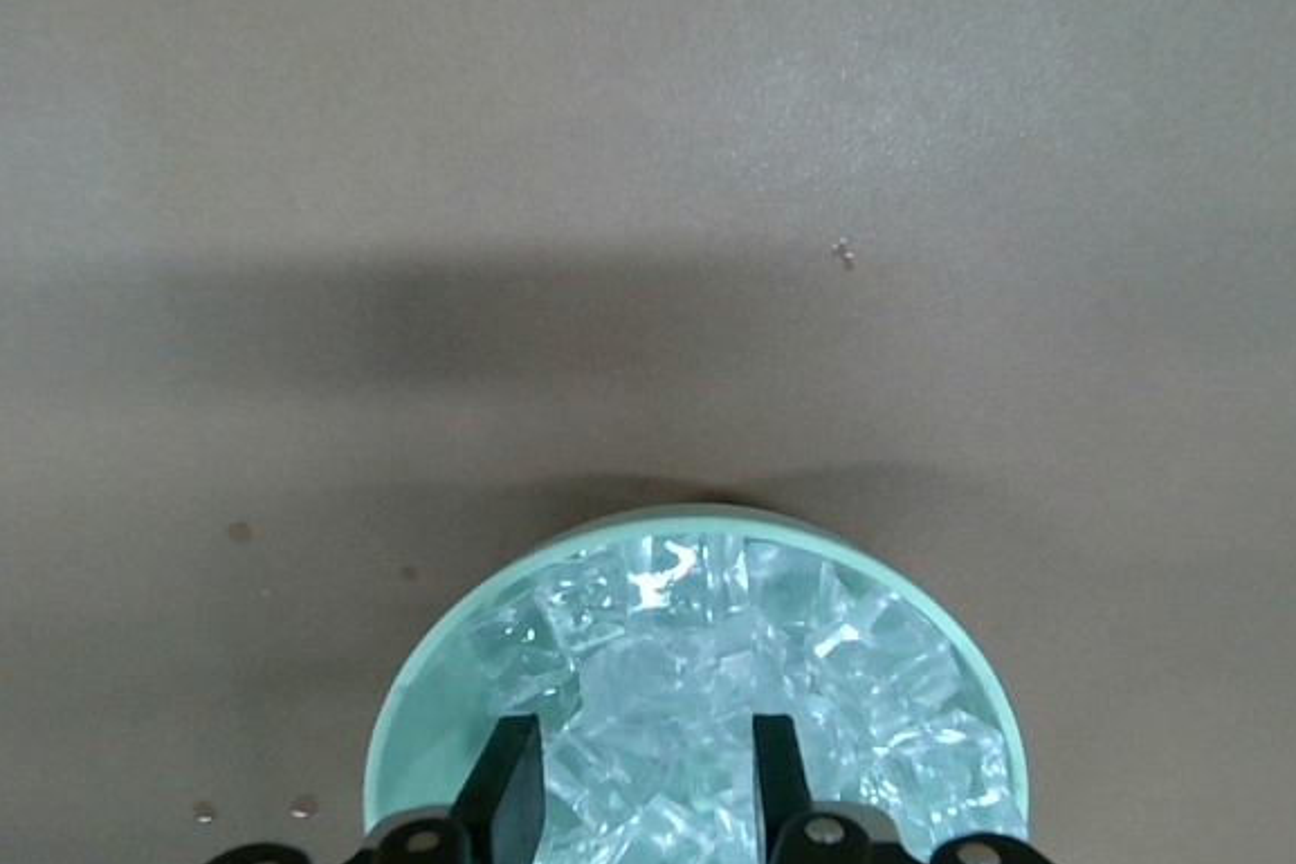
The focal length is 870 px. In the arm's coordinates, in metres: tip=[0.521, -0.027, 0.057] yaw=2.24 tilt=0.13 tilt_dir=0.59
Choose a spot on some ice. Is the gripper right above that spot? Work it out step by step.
Ice: at (719, 690)
Going straight down, the gripper lands at: (650, 704)
Offset right in the picture ≈ 0.015 m
Offset up in the picture ≈ 0.002 m
Picture right, in the arm's axes = (cos(yaw), sin(yaw)) = (cos(2.24), sin(2.24)) = (-0.620, 0.784)
Picture up, in the arm's axes = (-sin(yaw), cos(yaw)) = (-0.784, -0.620)
Move = offset right · picture right + offset up · picture up = 0.015 · (-0.620, 0.784) + 0.002 · (-0.784, -0.620) = (-0.011, 0.011) m
Goal = tip + move = (0.521, -0.027) + (-0.011, 0.011) = (0.510, -0.016) m
Distance to move = √((-0.011)² + 0.011²) = 0.016 m
Lined up (within 0.02 m)? 0.016 < 0.02, so yes
